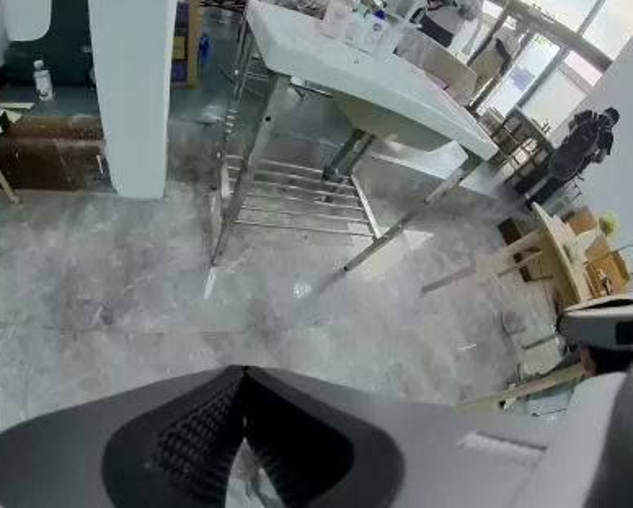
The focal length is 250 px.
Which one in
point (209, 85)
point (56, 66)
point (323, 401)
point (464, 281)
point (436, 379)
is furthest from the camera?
point (464, 281)

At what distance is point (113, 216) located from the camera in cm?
79.7

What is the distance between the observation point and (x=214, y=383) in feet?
0.278

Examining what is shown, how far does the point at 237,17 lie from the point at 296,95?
1728mm

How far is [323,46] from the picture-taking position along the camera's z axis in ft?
2.047

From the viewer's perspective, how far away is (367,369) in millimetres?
1070

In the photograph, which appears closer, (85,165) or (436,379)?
(85,165)

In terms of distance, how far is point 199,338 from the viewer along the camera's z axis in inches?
30.62

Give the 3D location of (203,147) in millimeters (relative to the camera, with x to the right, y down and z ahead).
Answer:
(-503, -501, 999)

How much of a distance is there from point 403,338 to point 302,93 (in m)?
1.515

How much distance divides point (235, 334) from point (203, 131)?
0.868 metres

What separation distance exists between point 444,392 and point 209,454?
1.539 metres

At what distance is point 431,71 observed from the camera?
147.1cm

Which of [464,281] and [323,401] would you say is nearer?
[323,401]

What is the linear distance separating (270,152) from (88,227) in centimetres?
91.1

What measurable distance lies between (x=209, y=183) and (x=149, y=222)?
38.2 centimetres

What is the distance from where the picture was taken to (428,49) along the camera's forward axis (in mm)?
1325

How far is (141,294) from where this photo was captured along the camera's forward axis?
28.79 inches

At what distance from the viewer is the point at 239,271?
0.980 meters

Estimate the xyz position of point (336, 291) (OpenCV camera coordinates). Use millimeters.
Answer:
(98, 176, 1189)

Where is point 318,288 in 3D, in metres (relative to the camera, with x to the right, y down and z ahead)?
(0.014, 0.157, 1.147)

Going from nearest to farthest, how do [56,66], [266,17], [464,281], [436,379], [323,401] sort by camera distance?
[323,401] < [266,17] < [56,66] < [436,379] < [464,281]

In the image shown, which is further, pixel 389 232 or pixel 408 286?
pixel 408 286
